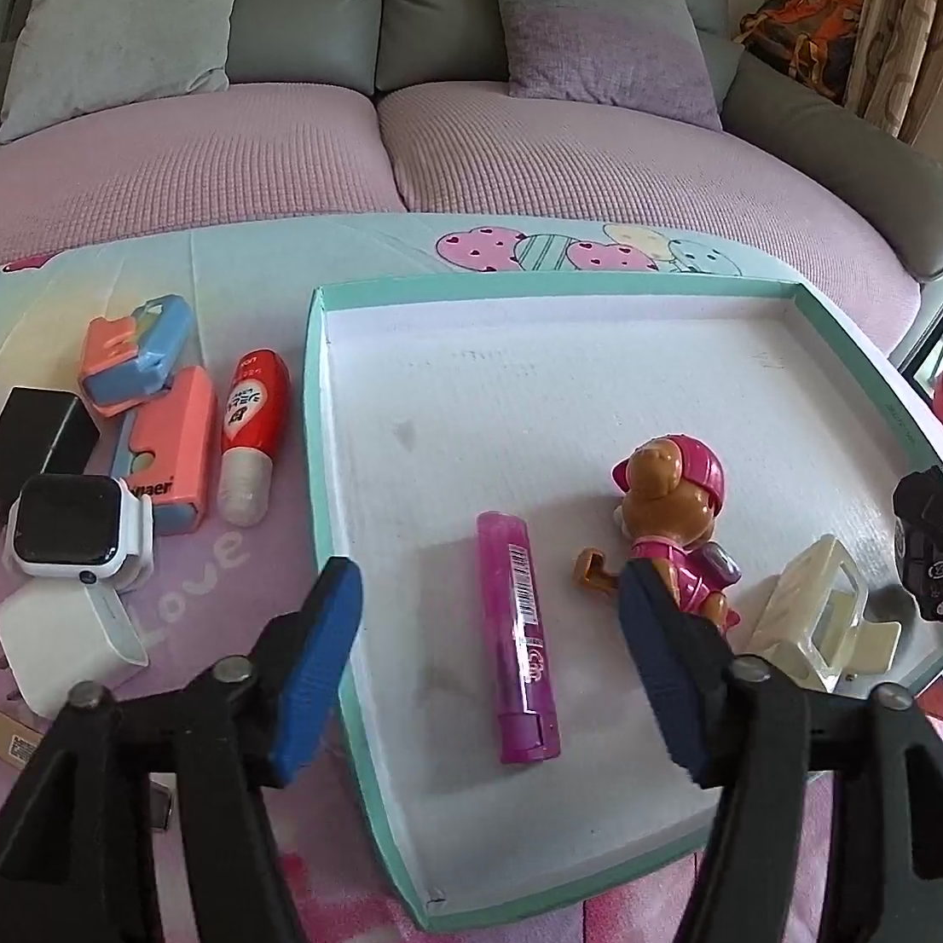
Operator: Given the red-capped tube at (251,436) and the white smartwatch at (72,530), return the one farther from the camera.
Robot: the red-capped tube
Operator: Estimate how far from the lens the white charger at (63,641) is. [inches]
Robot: 4.2 inches
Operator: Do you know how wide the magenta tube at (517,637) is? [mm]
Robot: 18 millimeters
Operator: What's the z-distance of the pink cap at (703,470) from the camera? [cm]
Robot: 16.2 centimeters
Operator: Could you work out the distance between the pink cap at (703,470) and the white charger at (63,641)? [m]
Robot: 0.209 meters
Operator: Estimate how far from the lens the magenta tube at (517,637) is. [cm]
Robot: 14.7 centimeters
